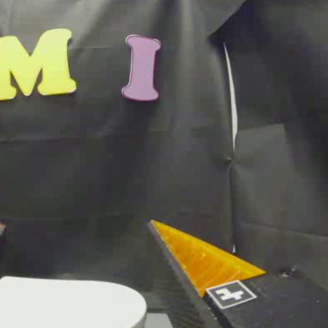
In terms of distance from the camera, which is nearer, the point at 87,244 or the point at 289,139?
the point at 289,139

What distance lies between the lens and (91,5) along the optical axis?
0.943m

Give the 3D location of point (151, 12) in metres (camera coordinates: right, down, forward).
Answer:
(-0.010, -0.732, 0.989)

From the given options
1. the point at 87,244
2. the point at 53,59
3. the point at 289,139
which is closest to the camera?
the point at 289,139

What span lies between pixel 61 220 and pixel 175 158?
0.564 meters

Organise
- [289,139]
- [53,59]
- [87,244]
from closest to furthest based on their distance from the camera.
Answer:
[289,139] → [53,59] → [87,244]

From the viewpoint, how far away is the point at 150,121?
3.494 ft

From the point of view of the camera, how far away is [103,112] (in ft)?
3.352

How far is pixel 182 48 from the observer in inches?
39.75

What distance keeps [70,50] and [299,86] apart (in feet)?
2.877

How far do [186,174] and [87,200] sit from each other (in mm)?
419

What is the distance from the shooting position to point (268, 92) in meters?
0.805

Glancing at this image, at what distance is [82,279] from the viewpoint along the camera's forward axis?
3.645ft

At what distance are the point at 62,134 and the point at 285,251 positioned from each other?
0.969m

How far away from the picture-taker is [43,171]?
102.7cm

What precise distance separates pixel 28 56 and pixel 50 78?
0.159 m

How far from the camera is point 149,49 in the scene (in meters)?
1.008

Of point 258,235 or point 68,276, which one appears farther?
point 68,276

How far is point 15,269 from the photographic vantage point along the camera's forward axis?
1069mm

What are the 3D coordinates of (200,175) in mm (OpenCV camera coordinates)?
(150, 56, 1082)

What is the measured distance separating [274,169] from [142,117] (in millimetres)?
560

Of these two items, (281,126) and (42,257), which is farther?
(42,257)

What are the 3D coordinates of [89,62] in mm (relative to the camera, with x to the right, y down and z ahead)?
(-286, -462, 971)
